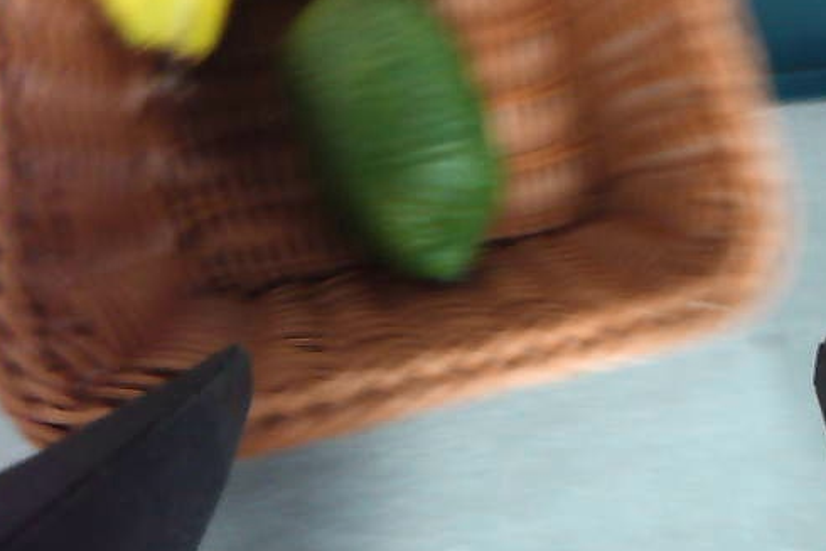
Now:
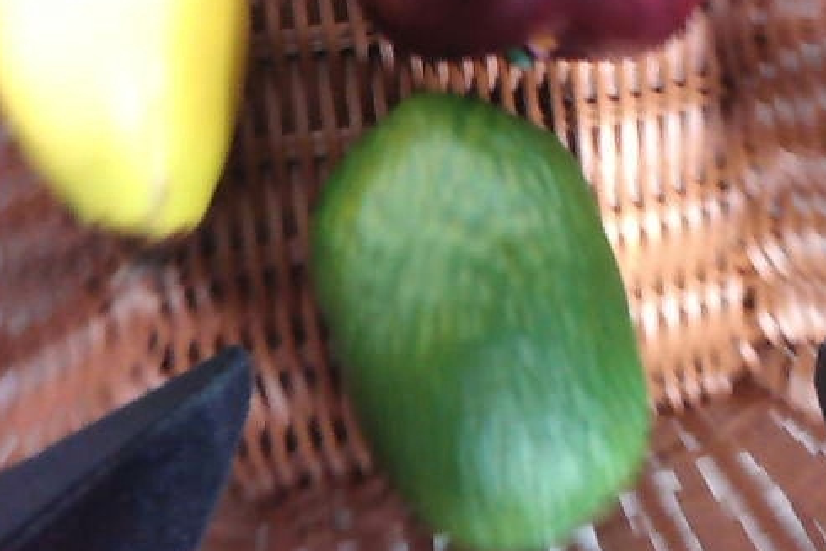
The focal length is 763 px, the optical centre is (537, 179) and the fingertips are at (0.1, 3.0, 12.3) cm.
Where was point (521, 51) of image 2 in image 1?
out of view
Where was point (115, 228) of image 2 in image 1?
[156, 45]
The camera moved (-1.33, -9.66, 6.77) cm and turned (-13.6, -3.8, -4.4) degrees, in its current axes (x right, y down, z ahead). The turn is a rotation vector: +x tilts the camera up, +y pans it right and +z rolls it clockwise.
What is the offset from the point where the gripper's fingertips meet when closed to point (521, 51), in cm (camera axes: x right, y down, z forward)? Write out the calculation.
In image 1: out of view, so can't triangulate
Depth by eye ≈ 13.4 cm
Right of the camera = (x - centre x) · depth / focal length = (521 - 537) · 13.4 / 763 = -0.3 cm
Down from the camera = (y - centre y) · depth / focal length = (51 - 179) · 13.4 / 763 = -2.2 cm
From the fingertips = (right, down, depth) - fingertips = (-0.3, -2.2, 13.4) - (0.1, 3.0, 12.3) = (-0.4, -5.2, 1.1) cm
Between the fingers? no
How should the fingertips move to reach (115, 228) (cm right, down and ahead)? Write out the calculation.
In image 1: (156, 45)
Lens distortion: small
Without the rotation = (156, 45) rotated by (13.6, 3.8, 4.4) degrees = (210, -175)
Parallax in y = -175 - 228 = -403 px
Pixels from centre = -175 - 179 = -354 px
Depth = (focal length · move down - pixels from centre · move ahead) / parallax = (763 · (-9.66) - (-354) · 6.77) / (-403) = (-7370.58 - (-2396.58)) / (-403) = -4974 / (-403) = 12.3 cm
Right of the camera = (x - centre x) · depth / focal length = (115 - 537) · 12.3 / 763 = -6.8 cm
Down from the camera = (y - centre y) · depth / focal length = (228 - 179) · 12.3 / 763 = 0.8 cm
From the fingertips = (right, down, depth) - fingertips = (-6.8, 0.8, 12.3) - (0.1, 3.0, 12.3) = (-6.9, -2.2, 0.0) cm
Between the fingers? no
